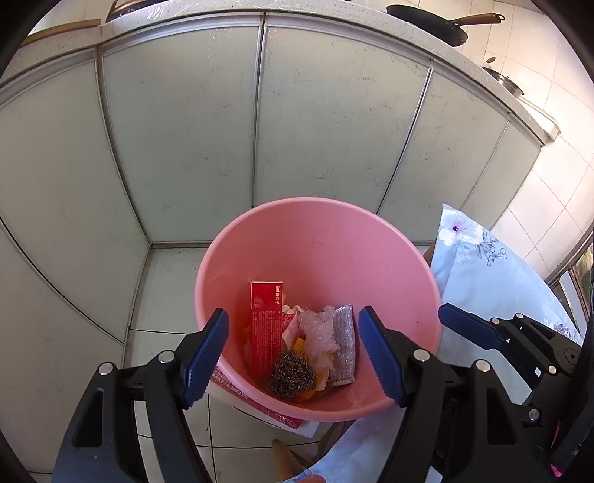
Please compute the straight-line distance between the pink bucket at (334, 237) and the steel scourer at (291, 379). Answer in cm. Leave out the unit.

18

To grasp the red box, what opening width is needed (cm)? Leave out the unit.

4

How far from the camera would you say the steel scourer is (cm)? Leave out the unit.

24

